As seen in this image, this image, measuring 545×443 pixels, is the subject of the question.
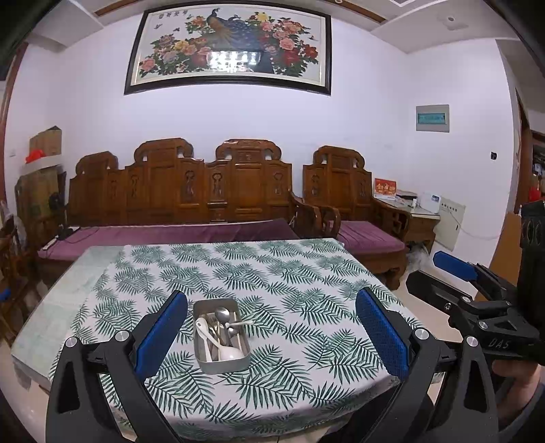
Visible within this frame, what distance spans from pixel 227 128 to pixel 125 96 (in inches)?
40.26

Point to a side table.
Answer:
(412, 211)

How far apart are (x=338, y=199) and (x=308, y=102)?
2.978 ft

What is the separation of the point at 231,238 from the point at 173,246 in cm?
45.7

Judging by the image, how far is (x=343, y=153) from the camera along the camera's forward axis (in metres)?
1.73

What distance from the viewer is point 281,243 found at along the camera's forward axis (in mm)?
1039

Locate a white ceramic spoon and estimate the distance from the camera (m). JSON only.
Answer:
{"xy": [225, 349], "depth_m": 0.420}

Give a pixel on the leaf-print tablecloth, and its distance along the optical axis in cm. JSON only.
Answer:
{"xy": [307, 290], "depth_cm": 70.0}

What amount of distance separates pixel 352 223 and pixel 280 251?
0.98 m

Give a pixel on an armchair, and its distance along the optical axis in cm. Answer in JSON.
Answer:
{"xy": [344, 191], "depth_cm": 178.9}

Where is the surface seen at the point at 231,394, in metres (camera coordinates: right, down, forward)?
(-0.085, 0.337, 0.331)

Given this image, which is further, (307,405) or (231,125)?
(231,125)

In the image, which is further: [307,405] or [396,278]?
[396,278]

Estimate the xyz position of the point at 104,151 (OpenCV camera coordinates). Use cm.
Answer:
(-147.9, -70.8, 130.1)

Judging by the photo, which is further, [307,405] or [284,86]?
[284,86]

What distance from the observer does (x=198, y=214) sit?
1567 mm

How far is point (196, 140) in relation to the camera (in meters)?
1.49

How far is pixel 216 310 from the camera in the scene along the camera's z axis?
0.54m

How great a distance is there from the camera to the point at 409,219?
133.5 cm

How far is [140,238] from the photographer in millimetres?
1241

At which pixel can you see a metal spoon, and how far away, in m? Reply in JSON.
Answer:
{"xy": [222, 315], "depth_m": 0.532}

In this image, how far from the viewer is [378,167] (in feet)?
6.09

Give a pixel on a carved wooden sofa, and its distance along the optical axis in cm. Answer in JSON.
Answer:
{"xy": [177, 191], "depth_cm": 151.5}
